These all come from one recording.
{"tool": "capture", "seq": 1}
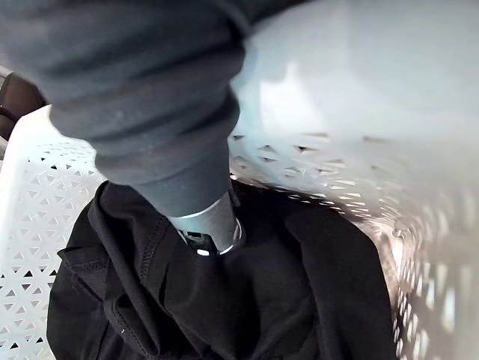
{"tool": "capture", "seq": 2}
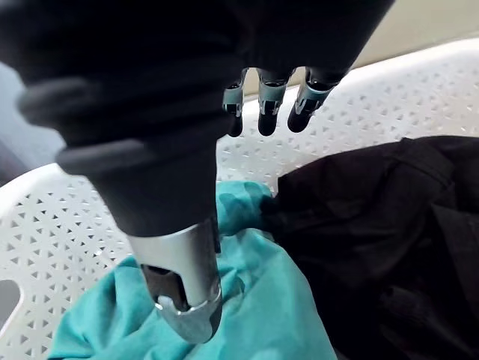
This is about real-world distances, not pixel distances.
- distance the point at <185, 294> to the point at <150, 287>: 10 mm
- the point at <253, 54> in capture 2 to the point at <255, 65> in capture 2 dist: 6 mm
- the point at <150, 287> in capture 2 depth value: 62 mm
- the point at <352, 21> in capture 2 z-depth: 52 mm
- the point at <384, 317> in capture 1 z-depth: 105 mm
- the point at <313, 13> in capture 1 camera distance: 36 mm
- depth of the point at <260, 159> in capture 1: 87 mm
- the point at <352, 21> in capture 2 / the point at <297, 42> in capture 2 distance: 13 mm
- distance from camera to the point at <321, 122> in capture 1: 52 mm
